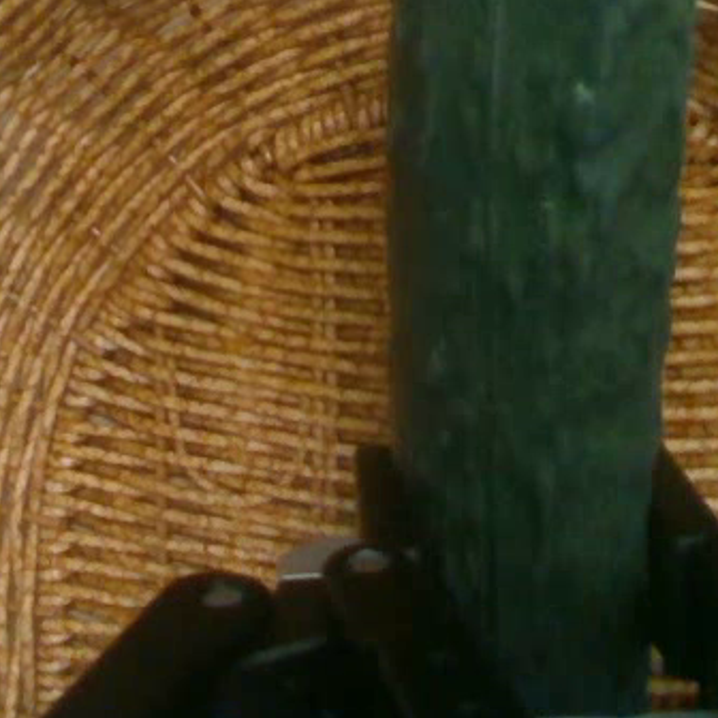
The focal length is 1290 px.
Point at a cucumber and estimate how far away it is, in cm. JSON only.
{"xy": [535, 259], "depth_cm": 14.2}
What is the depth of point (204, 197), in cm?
25.3
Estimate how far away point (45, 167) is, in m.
0.246
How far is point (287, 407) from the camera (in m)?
0.249
